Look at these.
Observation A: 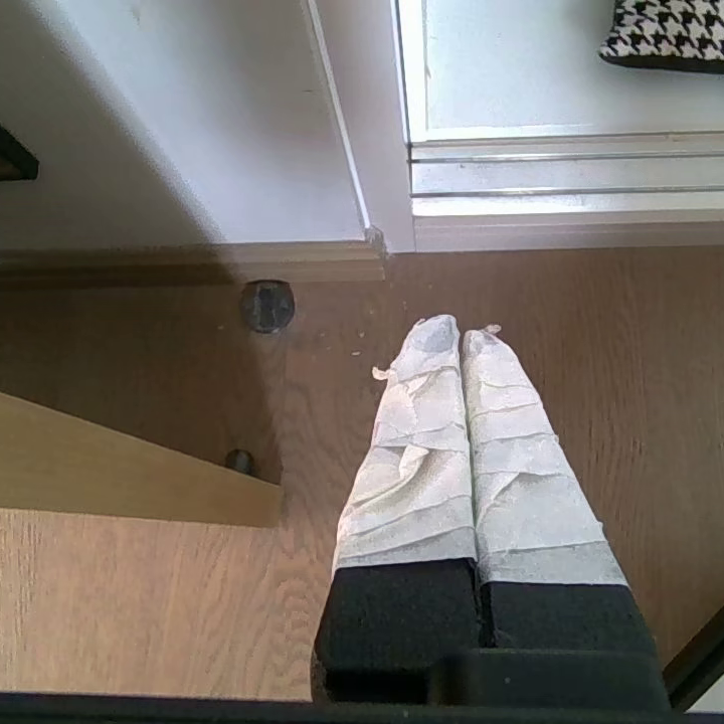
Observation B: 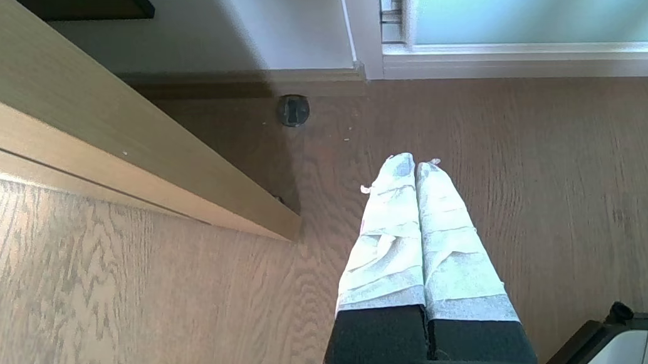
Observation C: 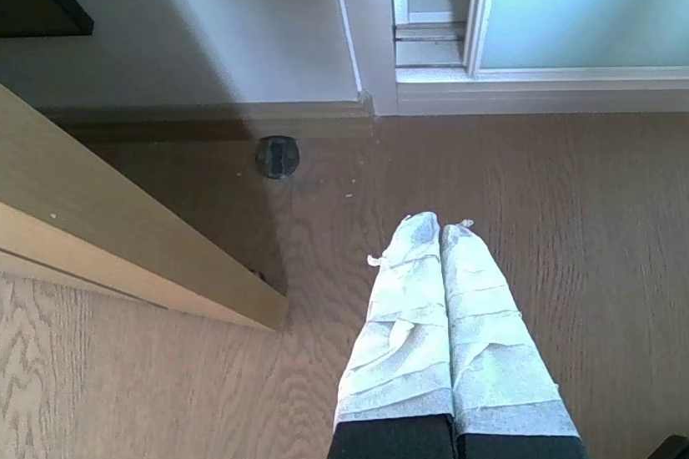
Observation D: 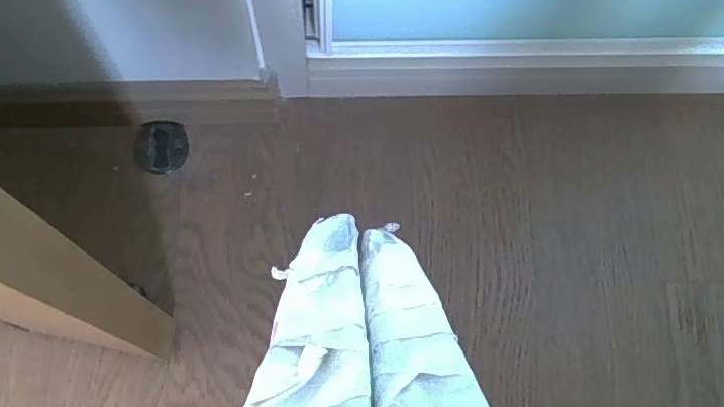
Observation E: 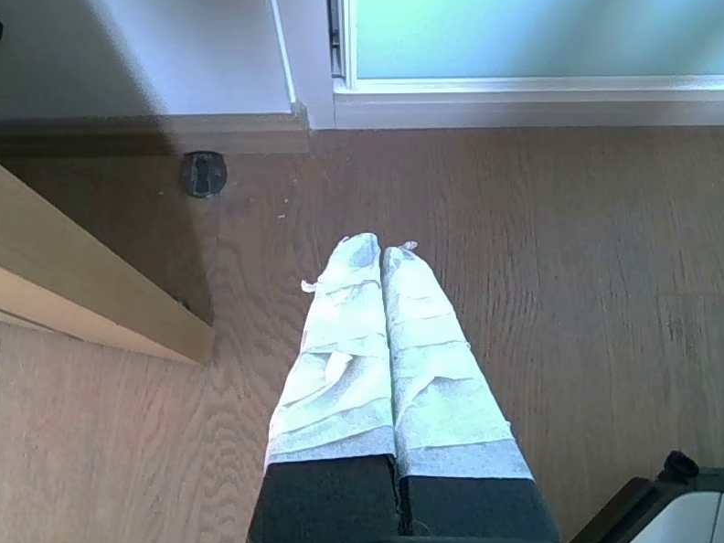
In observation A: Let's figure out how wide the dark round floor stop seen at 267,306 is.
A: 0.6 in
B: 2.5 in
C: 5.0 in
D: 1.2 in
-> B
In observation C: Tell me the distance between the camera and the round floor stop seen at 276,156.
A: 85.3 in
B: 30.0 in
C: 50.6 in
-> B
